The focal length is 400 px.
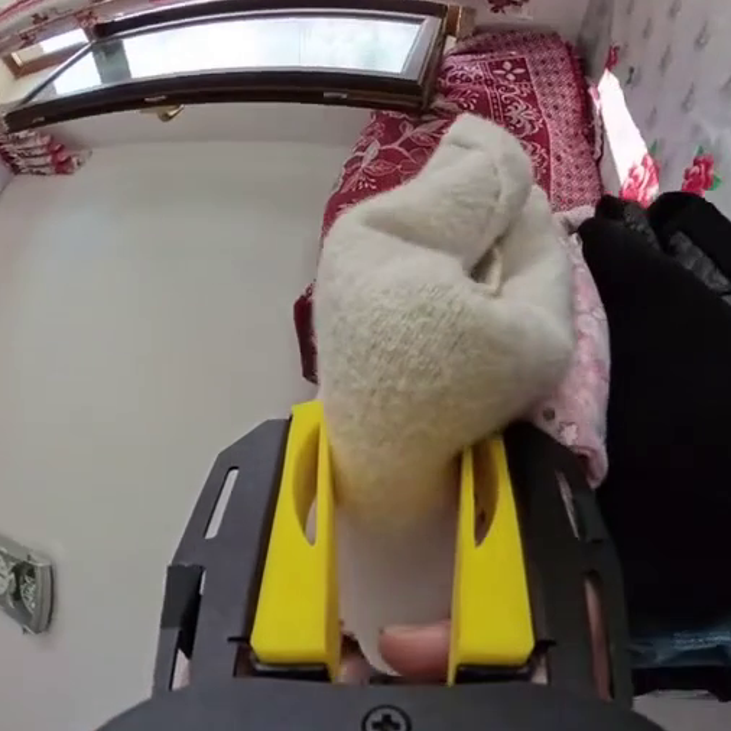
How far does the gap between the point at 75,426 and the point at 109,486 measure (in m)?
0.307

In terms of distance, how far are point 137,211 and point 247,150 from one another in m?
0.607

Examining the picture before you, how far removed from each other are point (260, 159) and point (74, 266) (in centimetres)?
103.9

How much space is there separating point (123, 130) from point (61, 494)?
6.168ft

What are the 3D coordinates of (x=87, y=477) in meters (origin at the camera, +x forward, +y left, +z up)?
(1.364, 1.124, -0.423)

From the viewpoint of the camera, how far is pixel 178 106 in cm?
112.1

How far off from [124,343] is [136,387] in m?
0.214

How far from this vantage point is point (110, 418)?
1.434 meters

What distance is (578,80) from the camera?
97.7 centimetres

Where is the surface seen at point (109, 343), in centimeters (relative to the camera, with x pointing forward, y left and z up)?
(153.1, 108.9, 11.8)

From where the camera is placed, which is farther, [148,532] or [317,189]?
[317,189]

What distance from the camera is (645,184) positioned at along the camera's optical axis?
2.005 feet

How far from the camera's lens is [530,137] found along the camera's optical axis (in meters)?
0.989

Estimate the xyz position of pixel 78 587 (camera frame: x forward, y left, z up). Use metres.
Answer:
(1.235, 1.173, -0.863)

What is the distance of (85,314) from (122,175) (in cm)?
82.7

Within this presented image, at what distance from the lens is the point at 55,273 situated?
1659mm

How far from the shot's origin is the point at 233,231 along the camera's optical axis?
166.1cm

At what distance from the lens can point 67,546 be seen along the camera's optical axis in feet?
4.203

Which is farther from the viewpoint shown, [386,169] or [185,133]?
[185,133]

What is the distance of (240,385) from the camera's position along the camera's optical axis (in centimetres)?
146.2

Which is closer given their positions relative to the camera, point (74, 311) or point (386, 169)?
point (386, 169)
